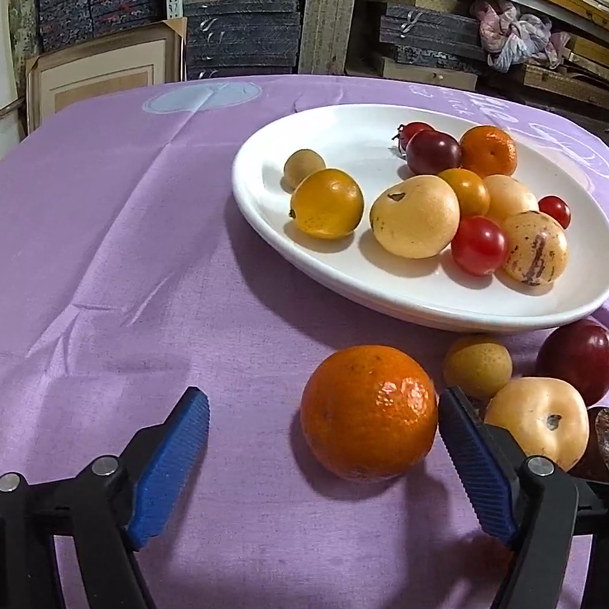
Were the wrist camera rolled upside down about its lens axis, would the purple worktop at (82, 276) show up to the left or right of the loose orange at (369, 413)?
(1) left
(2) right
(2)
To line the purple worktop at (82, 276) up vertically with the loose orange at (369, 413) in the picture, must the purple worktop at (82, 276) slide to the right?
(1) no
(2) yes
(2)
Would the purple worktop at (82, 276) need a longer hook than the loose orange at (369, 413) to pull it in to the camera?
(1) no
(2) yes
(2)
Would the camera flash's light be stronger by the time it reached the purple worktop at (82, 276) than at the loose orange at (369, 413)?
(1) yes
(2) no
(2)
